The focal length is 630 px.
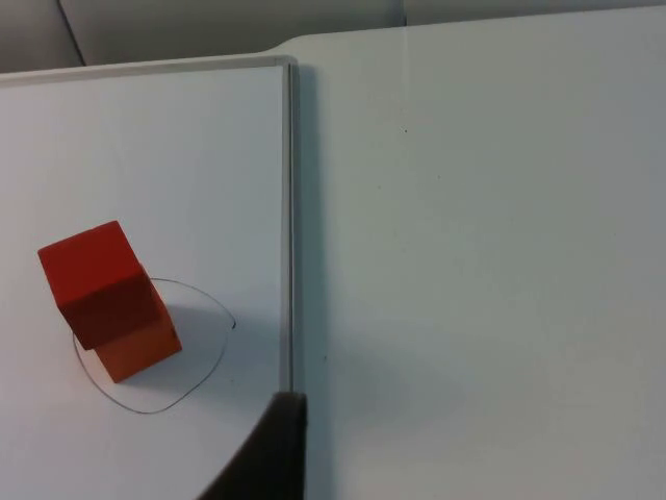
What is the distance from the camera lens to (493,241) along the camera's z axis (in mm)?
499

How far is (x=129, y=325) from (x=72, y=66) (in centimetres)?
53.0

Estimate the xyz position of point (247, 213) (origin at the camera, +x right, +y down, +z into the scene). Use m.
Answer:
(-0.072, -0.047, 0.535)

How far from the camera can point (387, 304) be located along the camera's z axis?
0.466 meters

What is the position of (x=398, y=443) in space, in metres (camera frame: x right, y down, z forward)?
(0.041, 0.109, 0.396)

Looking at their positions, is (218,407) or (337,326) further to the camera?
(337,326)

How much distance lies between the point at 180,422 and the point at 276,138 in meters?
0.293

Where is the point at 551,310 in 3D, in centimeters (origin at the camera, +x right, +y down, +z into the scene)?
(15.5, 3.0, 45.2)

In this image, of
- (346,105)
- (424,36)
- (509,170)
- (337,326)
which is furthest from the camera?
(424,36)

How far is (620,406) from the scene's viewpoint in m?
0.401

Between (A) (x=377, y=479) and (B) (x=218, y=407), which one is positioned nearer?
(A) (x=377, y=479)

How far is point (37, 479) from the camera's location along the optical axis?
39.6cm

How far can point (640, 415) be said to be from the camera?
1.302 feet

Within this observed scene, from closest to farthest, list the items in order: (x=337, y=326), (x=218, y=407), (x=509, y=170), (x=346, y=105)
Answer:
(x=218, y=407) < (x=337, y=326) < (x=509, y=170) < (x=346, y=105)

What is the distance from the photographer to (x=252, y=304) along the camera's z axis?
1.547ft

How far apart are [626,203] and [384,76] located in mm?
275

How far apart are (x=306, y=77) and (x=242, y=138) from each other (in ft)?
0.382

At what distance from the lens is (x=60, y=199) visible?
563 millimetres

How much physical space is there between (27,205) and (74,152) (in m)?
0.074

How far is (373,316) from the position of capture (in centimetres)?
46.0

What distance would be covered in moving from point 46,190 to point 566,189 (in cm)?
45.2

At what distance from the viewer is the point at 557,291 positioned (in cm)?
46.2

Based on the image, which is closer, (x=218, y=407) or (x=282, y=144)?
(x=218, y=407)
